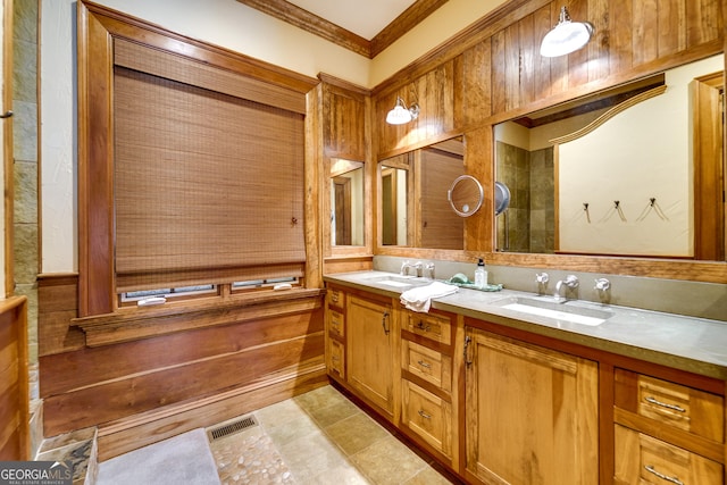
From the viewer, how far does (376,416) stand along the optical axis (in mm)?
2105

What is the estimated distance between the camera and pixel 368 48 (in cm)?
284

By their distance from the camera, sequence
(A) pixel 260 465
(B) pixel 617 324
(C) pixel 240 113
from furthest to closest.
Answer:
1. (C) pixel 240 113
2. (A) pixel 260 465
3. (B) pixel 617 324

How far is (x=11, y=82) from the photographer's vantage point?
1.43m

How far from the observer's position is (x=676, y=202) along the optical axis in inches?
51.7

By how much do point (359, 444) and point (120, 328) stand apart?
62.7 inches

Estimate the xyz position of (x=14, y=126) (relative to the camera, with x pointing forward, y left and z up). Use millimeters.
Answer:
(1518, 1767, 586)

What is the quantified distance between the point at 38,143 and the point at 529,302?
273cm

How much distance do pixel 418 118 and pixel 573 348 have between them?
198cm

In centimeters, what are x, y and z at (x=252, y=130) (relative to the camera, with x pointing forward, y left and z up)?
(221, 82, 83)

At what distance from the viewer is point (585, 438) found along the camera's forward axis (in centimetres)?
102

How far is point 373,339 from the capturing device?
2.02 m

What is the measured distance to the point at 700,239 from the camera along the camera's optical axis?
126cm

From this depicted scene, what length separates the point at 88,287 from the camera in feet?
5.51

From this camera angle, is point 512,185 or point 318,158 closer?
point 512,185

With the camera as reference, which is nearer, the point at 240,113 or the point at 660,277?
the point at 660,277

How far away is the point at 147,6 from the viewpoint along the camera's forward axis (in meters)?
1.83

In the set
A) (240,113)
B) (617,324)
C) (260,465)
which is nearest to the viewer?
(617,324)

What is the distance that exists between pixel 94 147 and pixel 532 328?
7.80 ft

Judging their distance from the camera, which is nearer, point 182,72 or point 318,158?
point 182,72

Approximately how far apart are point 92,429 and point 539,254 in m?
2.73

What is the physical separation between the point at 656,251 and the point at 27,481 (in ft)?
9.12

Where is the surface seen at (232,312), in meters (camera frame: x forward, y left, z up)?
(2.14, 0.94, -0.50)
